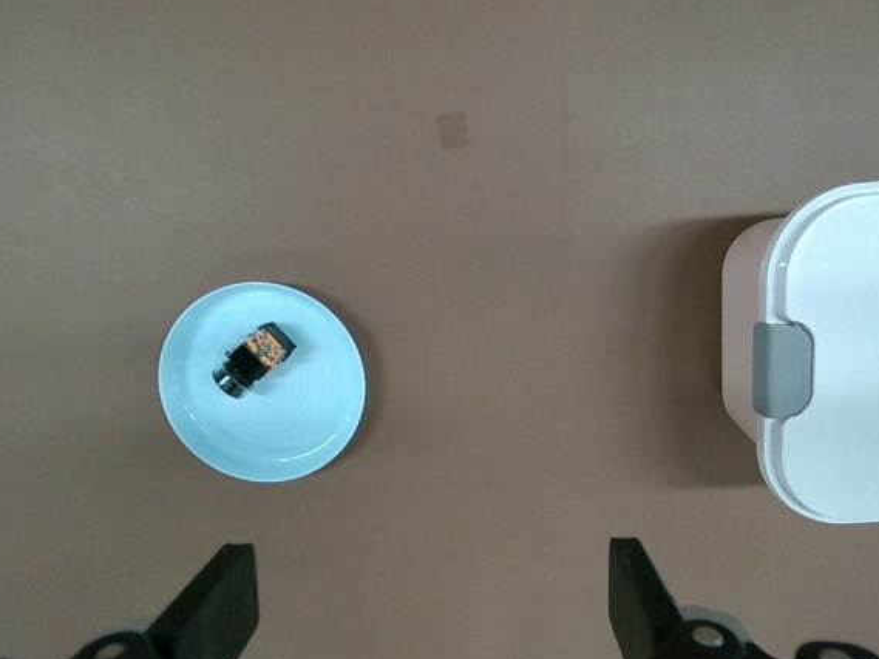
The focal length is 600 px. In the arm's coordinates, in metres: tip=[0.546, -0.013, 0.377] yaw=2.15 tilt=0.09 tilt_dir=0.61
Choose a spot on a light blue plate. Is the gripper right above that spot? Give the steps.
Light blue plate: pixel (278, 432)
Spot straight below the gripper: (462, 320)
Gap right in the image ≈ -0.173 m
Gap up in the image ≈ -0.102 m
Image right, in the arm's axes = (cos(yaw), sin(yaw)) = (cos(2.15), sin(2.15)) = (-0.547, 0.837)
Image up, in the arm's axes = (-sin(yaw), cos(yaw)) = (-0.837, -0.547)
Move = gap right × image right + gap up × image up = -0.173 × (-0.547, 0.837) + (-0.102) × (-0.837, -0.547) = (0.180, -0.089) m
Target = tip + move = (0.546, -0.013) + (0.180, -0.089) = (0.726, -0.102) m
Distance to move = √(0.180² + (-0.089)²) = 0.201 m
Lined up (within 0.02 m)? 0.201 ≥ 0.02, so no
